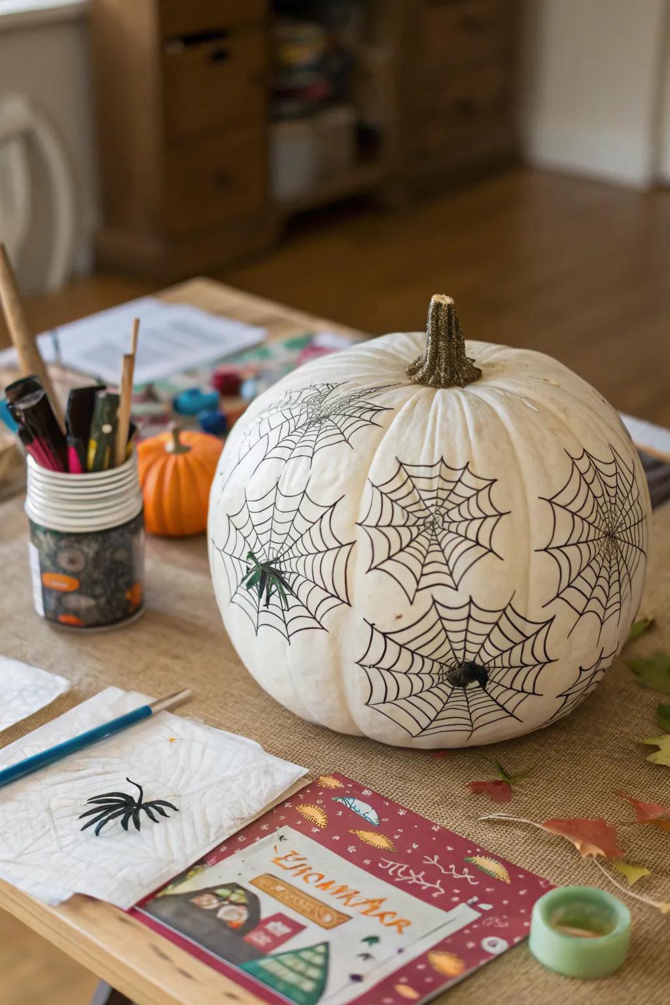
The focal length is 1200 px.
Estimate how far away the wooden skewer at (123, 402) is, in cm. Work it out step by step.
Endpoints: (129, 353), (120, 465)
True size ≈ 9.3 cm
Apparent size = √((129 - 120)² + (465 - 353)²) = 112 px
Depth = focal length × true size / apparent size = 1200 × 9.3 / 112 = 99.6 cm
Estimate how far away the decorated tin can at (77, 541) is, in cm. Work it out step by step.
Endpoints: (85, 473), (85, 629)
True size ≈ 13.2 cm
Apparent size = 629 - 473 = 156 px
Depth = focal length × true size / apparent size = 1200 × 13.2 / 156 = 101.5 cm
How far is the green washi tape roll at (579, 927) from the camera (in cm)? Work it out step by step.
Endpoints: (529, 932), (631, 932)
True size ≈ 5.9 cm
Apparent size = 631 - 529 = 102 px
Depth = focal length × true size / apparent size = 1200 × 5.9 / 102 = 69.4 cm
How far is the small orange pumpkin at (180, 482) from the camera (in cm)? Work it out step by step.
Endpoints: (176, 426), (176, 538)
True size ≈ 11.0 cm
Apparent size = 538 - 426 = 112 px
Depth = focal length × true size / apparent size = 1200 × 11.0 / 112 = 117.9 cm
